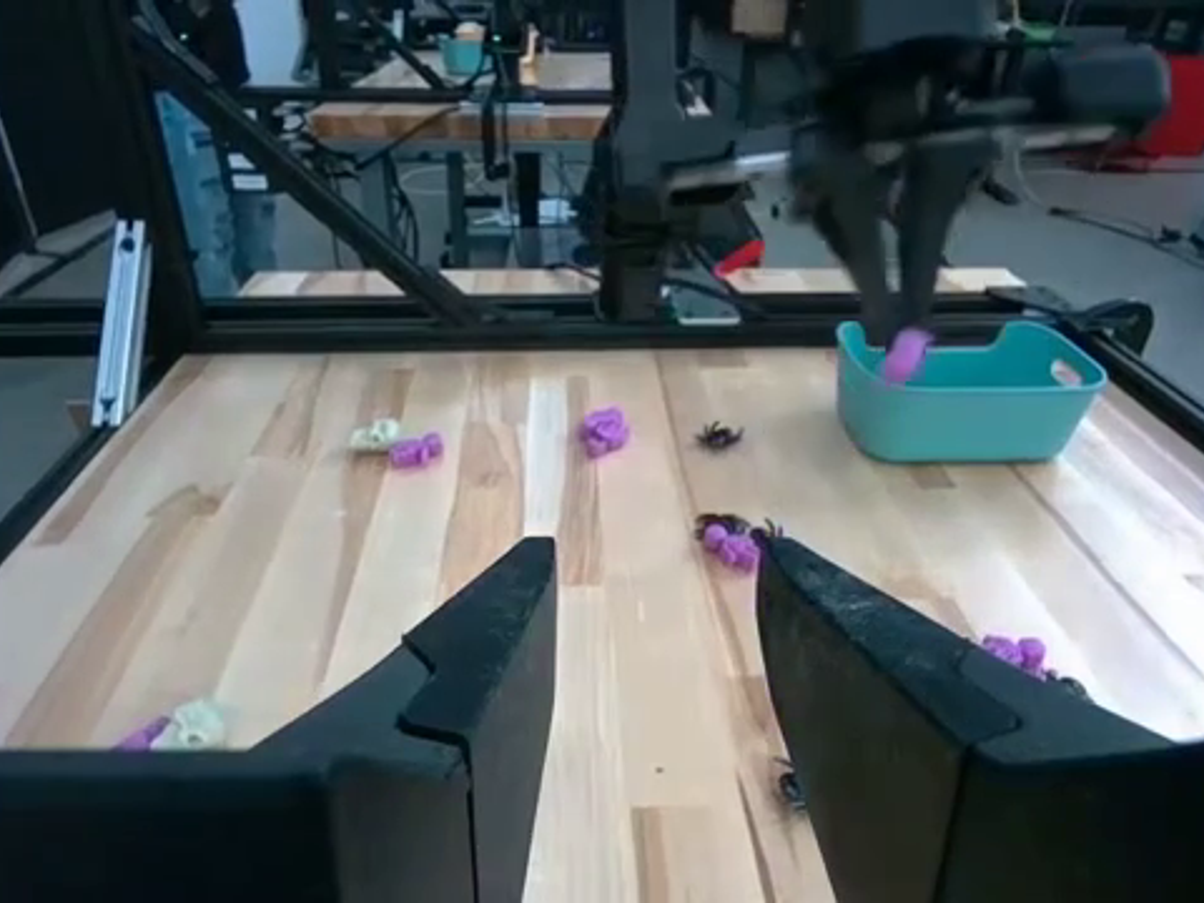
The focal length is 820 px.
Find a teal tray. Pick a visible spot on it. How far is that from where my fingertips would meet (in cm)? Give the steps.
Where the fingertips would meet: pixel (680, 586), depth ≈ 10.9 cm
Teal tray: pixel (974, 392), depth ≈ 48.4 cm
Forward = object depth − fingertip depth = 48.4 − 10.9 = 37.5 cm
Right of the fingertips ≈ 21.1 cm
Down from the fingertips ≈ -5.1 cm
Total distance = √(forward² + right² + down²) = √(37.5² + 21.1² + (-5.1)²) = 43.3 cm
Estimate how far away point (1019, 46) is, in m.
0.302
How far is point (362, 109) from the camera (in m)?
1.584
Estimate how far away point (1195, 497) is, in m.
0.491
